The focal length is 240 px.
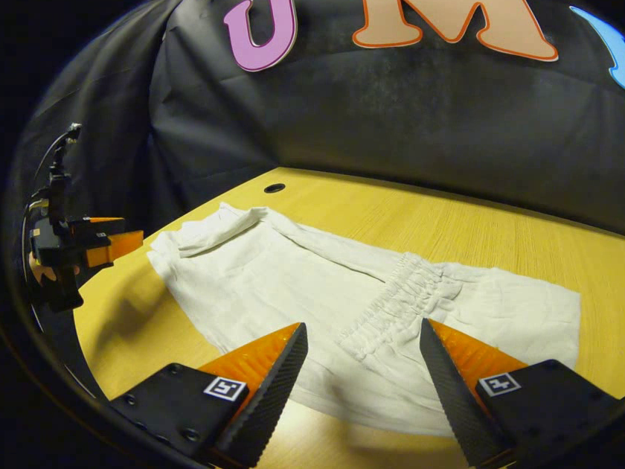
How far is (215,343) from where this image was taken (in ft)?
0.793

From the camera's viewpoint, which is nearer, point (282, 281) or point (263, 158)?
point (282, 281)

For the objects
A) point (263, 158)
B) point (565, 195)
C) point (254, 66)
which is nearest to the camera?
point (565, 195)

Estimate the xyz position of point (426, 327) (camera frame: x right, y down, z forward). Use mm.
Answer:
(71, 70, 131)

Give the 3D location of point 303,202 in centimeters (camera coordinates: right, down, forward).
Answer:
(-2.1, -7.8, 50.9)

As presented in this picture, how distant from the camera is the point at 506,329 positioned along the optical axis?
150 millimetres

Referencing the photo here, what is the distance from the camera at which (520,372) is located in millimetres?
51

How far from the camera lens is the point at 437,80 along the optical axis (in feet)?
0.937

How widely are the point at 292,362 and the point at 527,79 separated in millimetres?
495

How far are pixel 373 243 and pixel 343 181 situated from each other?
270 mm

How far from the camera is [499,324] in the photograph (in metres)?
0.158

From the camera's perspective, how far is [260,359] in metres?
0.105

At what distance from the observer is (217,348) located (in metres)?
0.236

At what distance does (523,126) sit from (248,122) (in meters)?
0.707

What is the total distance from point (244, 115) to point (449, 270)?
2.337ft

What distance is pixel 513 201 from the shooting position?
335 millimetres

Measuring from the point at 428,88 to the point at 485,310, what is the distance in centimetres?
40.4

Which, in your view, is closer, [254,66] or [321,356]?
[321,356]

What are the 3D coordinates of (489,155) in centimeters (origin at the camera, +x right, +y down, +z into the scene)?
(30.3, -16.1, 31.2)

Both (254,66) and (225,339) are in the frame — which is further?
(254,66)

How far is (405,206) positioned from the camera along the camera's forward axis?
42.1 centimetres

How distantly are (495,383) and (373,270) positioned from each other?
0.230 metres

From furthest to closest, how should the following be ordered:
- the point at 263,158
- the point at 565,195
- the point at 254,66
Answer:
1. the point at 263,158
2. the point at 254,66
3. the point at 565,195
